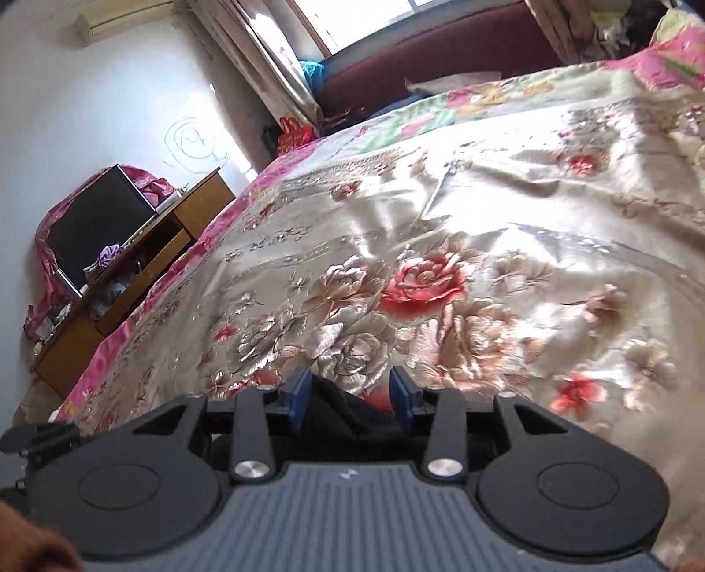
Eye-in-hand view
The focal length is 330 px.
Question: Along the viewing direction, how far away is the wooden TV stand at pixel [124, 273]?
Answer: About 123.5 centimetres

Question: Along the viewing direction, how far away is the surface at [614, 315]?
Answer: About 16.9 centimetres

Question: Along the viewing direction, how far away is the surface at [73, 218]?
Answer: About 121.2 centimetres

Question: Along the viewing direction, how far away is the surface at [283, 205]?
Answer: About 70.3 centimetres

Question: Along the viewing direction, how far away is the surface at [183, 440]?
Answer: About 6.2 centimetres

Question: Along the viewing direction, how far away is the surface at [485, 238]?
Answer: About 29.7 centimetres

